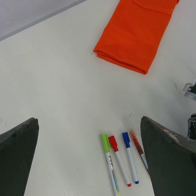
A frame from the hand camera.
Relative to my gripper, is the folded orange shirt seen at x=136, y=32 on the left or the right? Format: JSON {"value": "right"}
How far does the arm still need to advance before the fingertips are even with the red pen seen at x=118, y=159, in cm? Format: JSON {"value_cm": 5.4}
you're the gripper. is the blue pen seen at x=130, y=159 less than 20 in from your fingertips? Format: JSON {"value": true}
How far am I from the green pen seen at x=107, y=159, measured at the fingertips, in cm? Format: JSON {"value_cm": 24.6}
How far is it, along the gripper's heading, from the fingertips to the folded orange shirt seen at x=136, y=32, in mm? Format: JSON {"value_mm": 363}
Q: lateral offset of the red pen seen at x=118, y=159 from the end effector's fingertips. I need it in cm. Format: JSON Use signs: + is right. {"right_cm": 6.0}
